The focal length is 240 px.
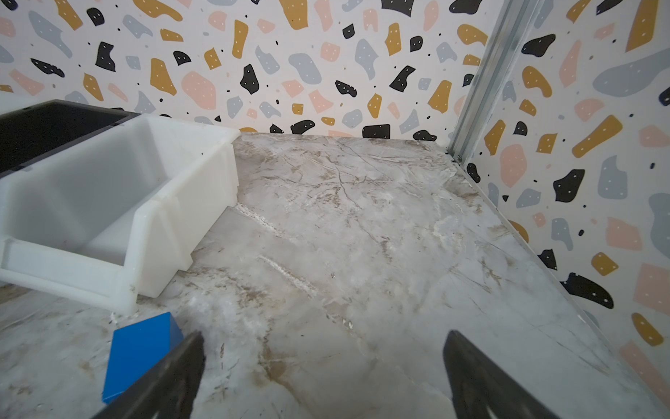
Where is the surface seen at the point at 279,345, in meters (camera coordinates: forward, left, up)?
(0.184, 0.043, -0.096)

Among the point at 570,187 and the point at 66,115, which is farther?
the point at 570,187

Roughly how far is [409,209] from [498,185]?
21.5 centimetres

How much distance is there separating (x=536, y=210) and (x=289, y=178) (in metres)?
0.355

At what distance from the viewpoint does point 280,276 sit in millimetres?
227

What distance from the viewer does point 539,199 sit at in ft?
1.172

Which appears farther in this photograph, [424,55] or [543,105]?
[424,55]

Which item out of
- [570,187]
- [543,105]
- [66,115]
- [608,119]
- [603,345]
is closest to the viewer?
[603,345]

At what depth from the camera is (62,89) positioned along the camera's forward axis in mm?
402

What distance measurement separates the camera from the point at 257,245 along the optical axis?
0.251 m

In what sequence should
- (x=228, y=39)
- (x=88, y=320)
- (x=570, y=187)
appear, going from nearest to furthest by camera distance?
(x=88, y=320) < (x=570, y=187) < (x=228, y=39)

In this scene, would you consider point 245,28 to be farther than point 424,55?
No

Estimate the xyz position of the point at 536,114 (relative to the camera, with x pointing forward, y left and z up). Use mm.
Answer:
(365, -292, 129)

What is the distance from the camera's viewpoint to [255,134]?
0.440 m

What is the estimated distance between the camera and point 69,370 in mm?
158

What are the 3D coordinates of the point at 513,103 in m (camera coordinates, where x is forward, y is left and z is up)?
(0.402, -0.286, 0.160)

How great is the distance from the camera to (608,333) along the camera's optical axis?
277 mm

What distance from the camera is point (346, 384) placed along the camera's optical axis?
0.171 metres

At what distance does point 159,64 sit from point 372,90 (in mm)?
368

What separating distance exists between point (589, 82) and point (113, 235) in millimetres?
556

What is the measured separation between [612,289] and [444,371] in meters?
0.236

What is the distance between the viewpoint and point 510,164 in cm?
40.8

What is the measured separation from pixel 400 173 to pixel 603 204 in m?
0.227
